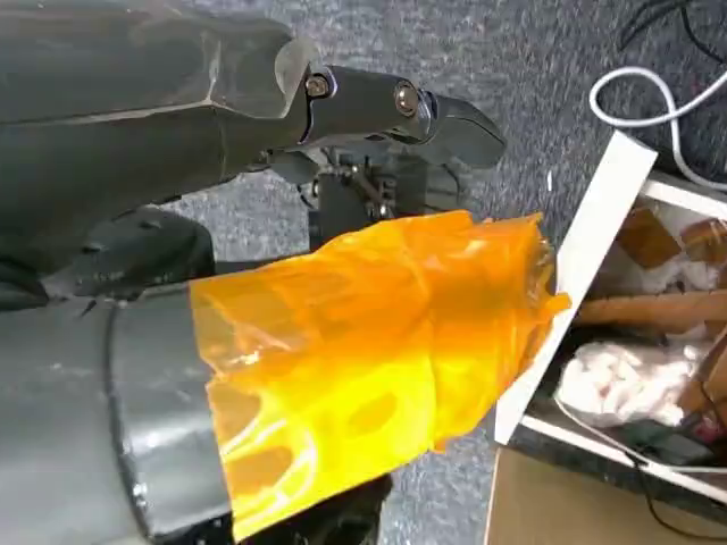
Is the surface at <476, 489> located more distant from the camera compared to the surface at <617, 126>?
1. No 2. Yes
2
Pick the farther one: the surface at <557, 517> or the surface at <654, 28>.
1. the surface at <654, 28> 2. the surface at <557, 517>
2
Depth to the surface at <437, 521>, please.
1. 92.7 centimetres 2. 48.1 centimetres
1
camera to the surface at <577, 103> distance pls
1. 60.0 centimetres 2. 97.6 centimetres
1
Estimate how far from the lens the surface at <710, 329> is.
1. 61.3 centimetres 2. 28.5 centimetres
1
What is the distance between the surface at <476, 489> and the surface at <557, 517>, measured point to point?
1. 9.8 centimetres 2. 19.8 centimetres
2
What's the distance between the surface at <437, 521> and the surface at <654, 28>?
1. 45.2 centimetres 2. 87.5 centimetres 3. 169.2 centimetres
2
